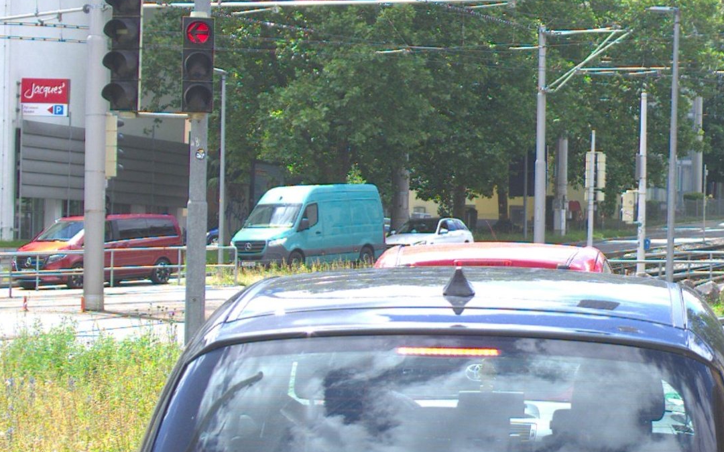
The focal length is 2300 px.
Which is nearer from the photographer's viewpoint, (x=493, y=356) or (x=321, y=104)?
(x=493, y=356)

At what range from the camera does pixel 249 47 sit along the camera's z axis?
73702 millimetres

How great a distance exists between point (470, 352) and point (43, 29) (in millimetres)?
65988

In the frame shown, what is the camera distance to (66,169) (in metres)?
70.8

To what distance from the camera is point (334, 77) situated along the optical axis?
78035 millimetres

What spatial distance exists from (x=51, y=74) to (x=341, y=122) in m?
8.96

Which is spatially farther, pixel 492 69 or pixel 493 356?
pixel 492 69

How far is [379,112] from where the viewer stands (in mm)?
71513

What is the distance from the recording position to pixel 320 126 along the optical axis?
233 feet

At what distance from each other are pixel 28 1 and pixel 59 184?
18.3 feet

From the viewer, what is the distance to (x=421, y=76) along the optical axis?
2801 inches

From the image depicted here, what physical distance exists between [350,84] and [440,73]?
9.37 ft

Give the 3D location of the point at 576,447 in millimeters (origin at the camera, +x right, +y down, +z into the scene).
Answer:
(463, 477, 4945)

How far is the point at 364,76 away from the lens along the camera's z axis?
232 feet

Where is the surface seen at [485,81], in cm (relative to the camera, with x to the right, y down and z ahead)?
(401, -468, 7480)

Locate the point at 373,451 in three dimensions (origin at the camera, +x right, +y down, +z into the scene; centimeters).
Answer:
(3, 53, 540)

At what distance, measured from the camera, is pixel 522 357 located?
460 centimetres

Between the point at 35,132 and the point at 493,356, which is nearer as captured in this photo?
the point at 493,356

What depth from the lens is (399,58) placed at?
70.2 metres

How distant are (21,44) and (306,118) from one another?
884 cm

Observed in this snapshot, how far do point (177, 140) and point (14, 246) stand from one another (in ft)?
74.9
